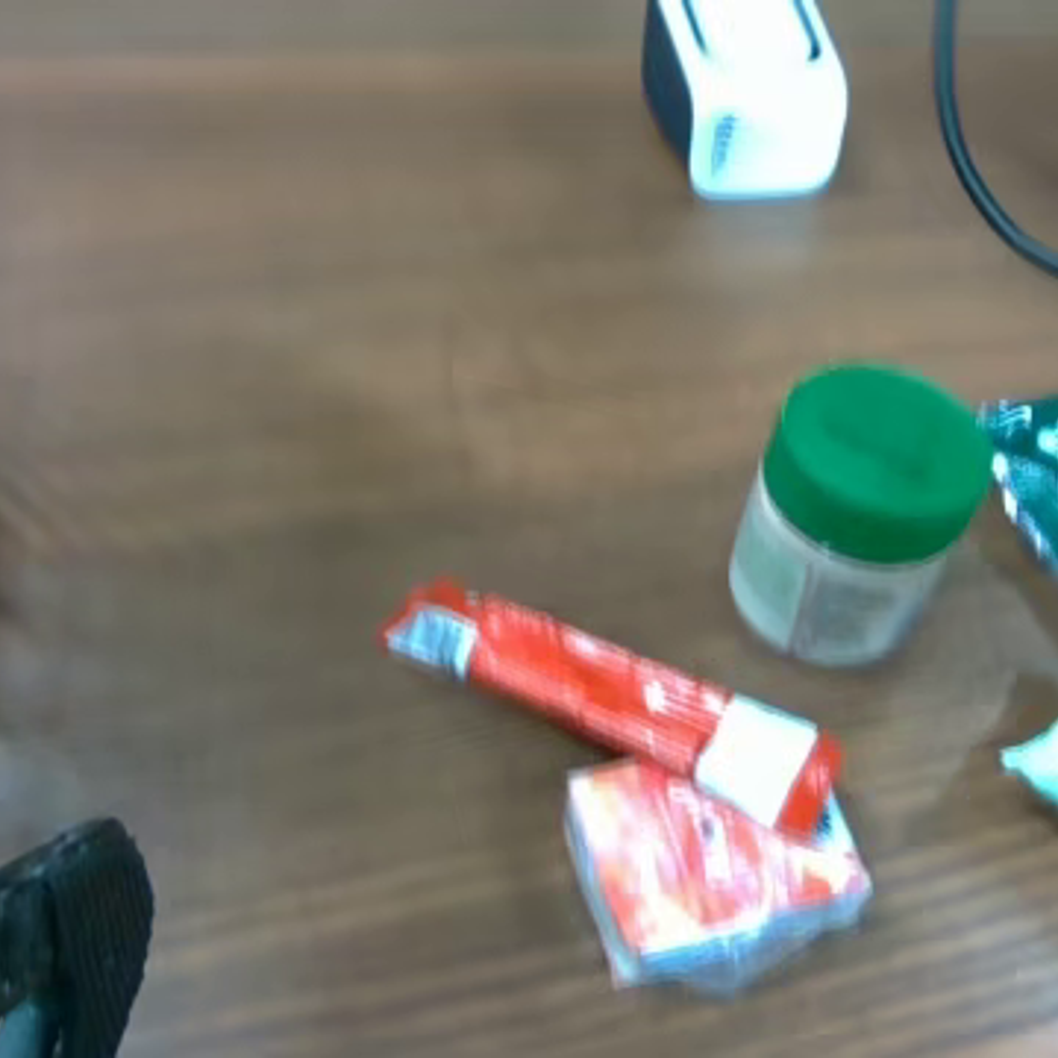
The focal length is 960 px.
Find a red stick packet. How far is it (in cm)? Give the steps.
Position in the image: (762, 759)
Endpoints: (595, 739), (633, 656)
Size in pixels = √((633 − 595)² + (739 − 656)²) = 91 px
Actual size ≈ 2.6 cm
Depth = focal length × actual size / size in pixels = 960 × 2.6 / 91 = 27.4 cm
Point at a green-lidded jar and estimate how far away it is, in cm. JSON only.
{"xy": [880, 454], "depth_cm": 28.0}
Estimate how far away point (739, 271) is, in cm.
47.8
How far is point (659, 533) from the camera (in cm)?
36.1
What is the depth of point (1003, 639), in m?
0.348
